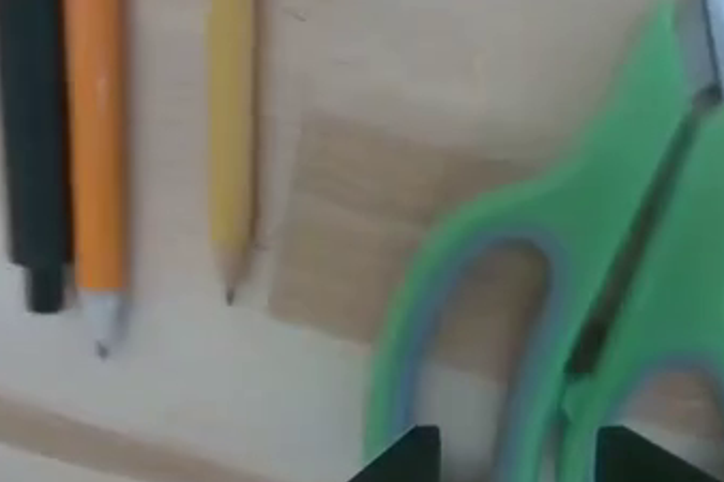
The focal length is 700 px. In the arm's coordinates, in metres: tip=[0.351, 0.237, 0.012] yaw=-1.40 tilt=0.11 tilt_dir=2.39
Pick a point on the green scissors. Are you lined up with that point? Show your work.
Green scissors: pixel (624, 309)
Spot straight below the gripper: (521, 412)
Error right in the picture ≈ 0.015 m
Error up in the picture ≈ 0.019 m
Picture right, in the arm's axes = (cos(yaw), sin(yaw)) = (cos(-1.40), sin(-1.40)) = (0.170, -0.985)
Picture up, in the arm's axes = (-sin(yaw), cos(yaw)) = (0.985, 0.170)
Move = error right × picture right + error up × picture up = 0.015 × (0.170, -0.985) + 0.019 × (0.985, 0.170) = (0.021, -0.012) m
New position = tip + move = (0.351, 0.237) + (0.021, -0.012) = (0.372, 0.225) m
Length of the move = √(0.021² + (-0.012)²) = 0.024 m
Lined up (within 0.02 m)? 0.024 ≥ 0.02, so no
